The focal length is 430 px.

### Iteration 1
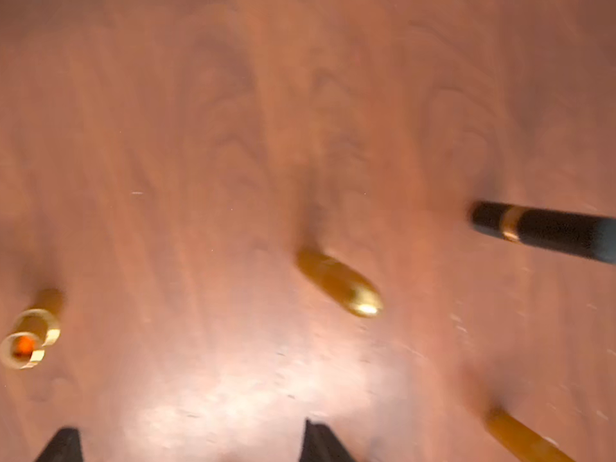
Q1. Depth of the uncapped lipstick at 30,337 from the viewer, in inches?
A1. around 7.1 inches

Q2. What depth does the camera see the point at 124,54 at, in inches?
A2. around 8.7 inches

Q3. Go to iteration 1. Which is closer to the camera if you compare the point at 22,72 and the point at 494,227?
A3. the point at 22,72


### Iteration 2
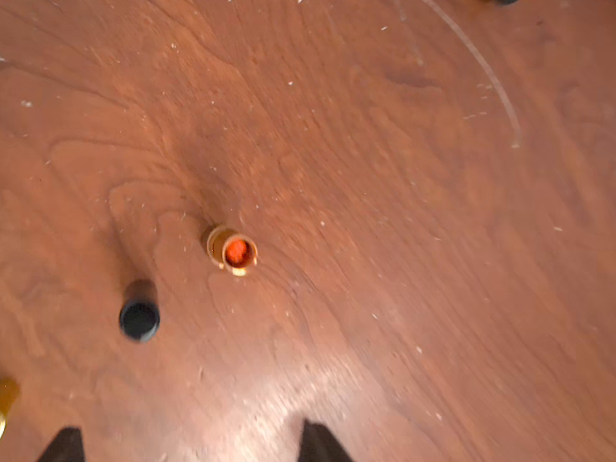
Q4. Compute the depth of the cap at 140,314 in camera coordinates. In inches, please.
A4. around 7.9 inches


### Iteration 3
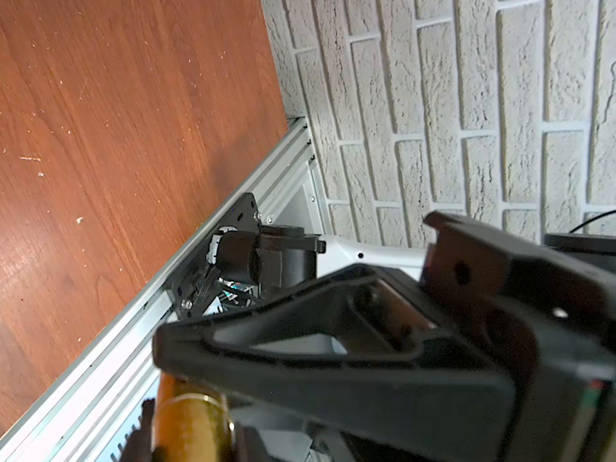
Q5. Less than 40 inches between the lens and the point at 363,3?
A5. yes

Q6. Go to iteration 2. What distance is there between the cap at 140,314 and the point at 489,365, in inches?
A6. around 9.3 inches

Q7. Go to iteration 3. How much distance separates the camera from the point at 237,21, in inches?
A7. around 22.3 inches

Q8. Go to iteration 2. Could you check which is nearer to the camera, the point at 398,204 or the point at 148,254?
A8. the point at 148,254

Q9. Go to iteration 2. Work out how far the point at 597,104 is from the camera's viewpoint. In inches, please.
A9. around 13.6 inches

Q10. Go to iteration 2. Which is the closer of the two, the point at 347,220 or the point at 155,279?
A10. the point at 155,279

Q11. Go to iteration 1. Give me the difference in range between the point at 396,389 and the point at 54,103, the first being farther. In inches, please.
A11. around 4.0 inches

